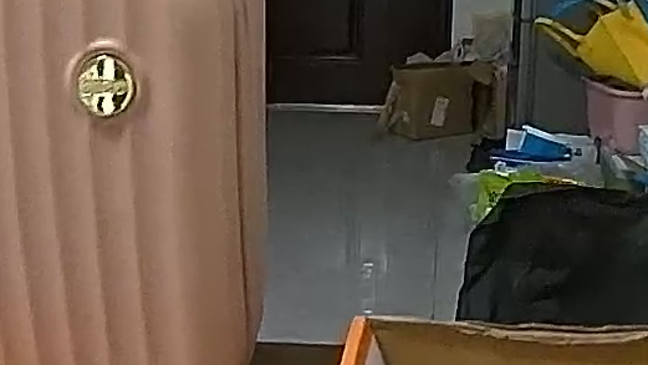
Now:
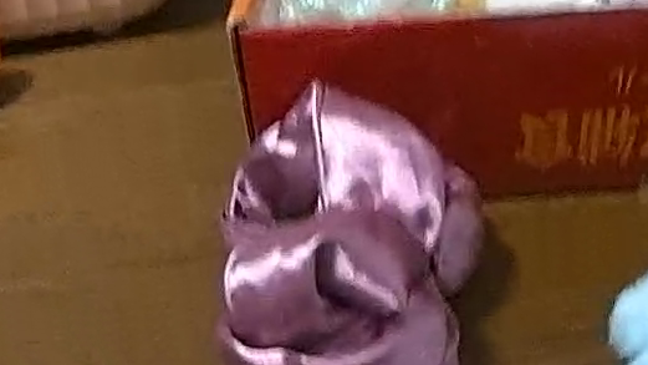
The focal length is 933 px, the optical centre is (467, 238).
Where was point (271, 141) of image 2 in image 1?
out of view
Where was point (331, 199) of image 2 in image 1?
out of view
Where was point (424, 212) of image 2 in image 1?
out of view
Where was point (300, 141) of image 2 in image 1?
out of view
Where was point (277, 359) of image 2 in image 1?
out of view
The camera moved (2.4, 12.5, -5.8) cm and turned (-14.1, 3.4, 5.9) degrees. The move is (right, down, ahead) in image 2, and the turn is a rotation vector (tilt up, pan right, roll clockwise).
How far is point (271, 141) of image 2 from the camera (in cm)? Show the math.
Same point in image 1: out of view, so can't triangulate
Estimated depth ≈ 26.6 cm
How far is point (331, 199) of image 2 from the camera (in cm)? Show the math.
Same point in image 1: out of view, so can't triangulate
Estimated depth ≈ 24.2 cm
